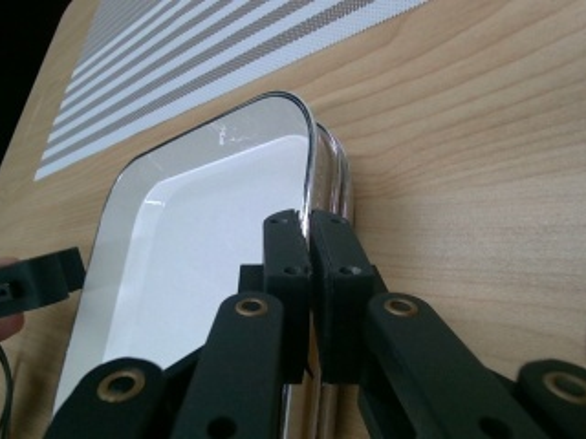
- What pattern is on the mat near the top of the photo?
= Grey and white stripes
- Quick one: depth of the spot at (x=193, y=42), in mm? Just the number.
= 290
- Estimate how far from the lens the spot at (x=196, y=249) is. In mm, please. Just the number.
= 192
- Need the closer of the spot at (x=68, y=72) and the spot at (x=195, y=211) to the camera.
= spot at (x=195, y=211)
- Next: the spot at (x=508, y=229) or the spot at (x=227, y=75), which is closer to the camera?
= spot at (x=508, y=229)
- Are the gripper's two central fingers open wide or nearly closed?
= Nearly closed
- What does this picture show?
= A black gripper is at the rim of a white, rounded-corner container on a light wooden surface, with a mat behind it and a bit of a hand holding a dark part at the left edge.
